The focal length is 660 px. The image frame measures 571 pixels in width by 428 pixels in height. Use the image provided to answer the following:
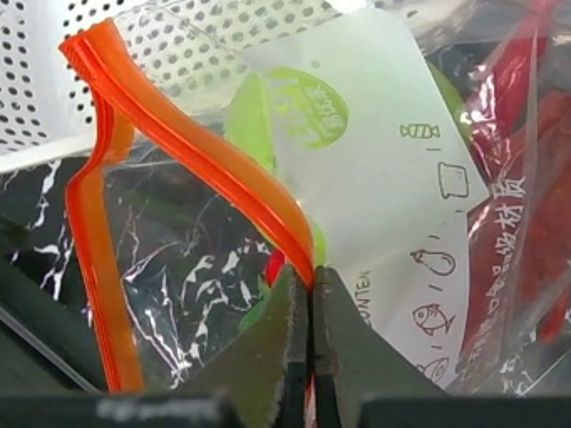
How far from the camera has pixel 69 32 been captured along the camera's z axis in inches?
18.02

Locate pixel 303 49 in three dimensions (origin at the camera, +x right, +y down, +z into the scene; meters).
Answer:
(0.005, -0.043, 0.170)

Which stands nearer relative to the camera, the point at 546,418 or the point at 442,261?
the point at 546,418

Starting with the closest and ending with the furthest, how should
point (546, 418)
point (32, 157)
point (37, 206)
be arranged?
point (546, 418)
point (32, 157)
point (37, 206)

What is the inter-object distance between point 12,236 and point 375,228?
0.310ft

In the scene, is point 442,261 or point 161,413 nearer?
point 161,413

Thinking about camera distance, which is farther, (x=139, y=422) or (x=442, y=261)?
(x=442, y=261)

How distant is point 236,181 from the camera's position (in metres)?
0.13

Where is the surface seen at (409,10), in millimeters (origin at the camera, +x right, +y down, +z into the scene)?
(35, -57, 180)

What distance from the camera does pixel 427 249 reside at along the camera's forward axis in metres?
0.17

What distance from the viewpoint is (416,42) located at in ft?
0.57

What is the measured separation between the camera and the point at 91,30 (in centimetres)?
14.7

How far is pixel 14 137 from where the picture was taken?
42.1 centimetres

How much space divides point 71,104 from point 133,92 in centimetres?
33.4

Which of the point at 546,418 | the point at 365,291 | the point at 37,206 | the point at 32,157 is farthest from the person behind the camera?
the point at 37,206

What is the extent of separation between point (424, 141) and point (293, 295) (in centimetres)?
6.6

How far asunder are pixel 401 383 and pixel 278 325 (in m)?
0.03

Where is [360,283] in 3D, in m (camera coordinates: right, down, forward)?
(0.019, 0.017, 0.166)

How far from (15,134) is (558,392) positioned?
13.91 inches

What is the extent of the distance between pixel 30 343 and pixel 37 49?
0.670ft

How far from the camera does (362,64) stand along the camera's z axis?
0.556ft

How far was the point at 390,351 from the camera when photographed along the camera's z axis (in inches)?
3.73

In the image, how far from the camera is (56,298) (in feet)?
1.48
